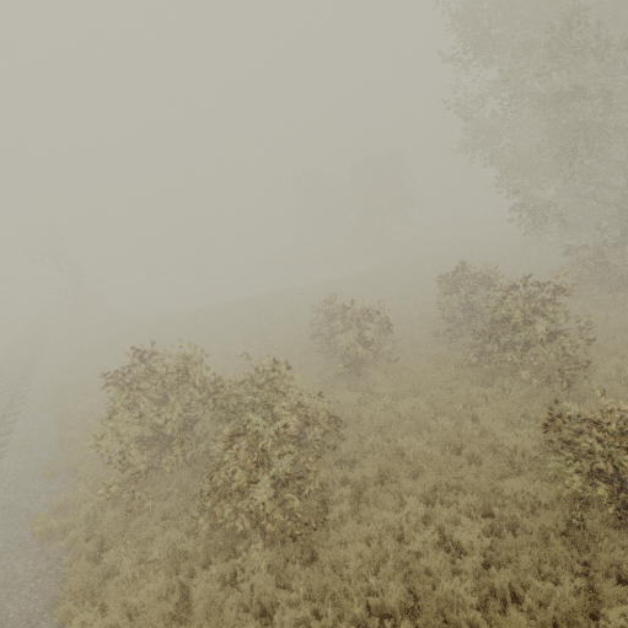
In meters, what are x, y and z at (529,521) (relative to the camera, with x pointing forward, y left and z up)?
(6.34, -3.38, -3.24)

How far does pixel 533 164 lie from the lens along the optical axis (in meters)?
19.7

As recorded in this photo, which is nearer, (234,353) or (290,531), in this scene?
(290,531)

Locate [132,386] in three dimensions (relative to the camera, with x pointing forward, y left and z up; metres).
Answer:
(8.64, 3.95, -1.56)

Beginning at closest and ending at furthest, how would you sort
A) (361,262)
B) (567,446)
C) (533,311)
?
1. (567,446)
2. (533,311)
3. (361,262)

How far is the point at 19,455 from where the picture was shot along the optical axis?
1193 centimetres

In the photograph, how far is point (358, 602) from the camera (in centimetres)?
606

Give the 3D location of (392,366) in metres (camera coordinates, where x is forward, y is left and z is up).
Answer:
(13.23, -2.64, -1.73)

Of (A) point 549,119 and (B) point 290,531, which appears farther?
(A) point 549,119

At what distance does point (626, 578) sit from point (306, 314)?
63.7ft

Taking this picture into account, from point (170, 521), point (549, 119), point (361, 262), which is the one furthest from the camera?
point (361, 262)

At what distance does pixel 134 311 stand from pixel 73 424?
2738cm

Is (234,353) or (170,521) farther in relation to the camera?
(234,353)

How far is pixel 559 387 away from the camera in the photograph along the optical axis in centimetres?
1009

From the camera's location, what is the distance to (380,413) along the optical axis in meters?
10.3

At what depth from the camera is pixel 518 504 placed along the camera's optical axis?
23.4ft

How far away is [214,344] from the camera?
20791mm

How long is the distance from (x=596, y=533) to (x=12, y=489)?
41.5 ft

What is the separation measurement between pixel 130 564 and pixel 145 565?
275 mm
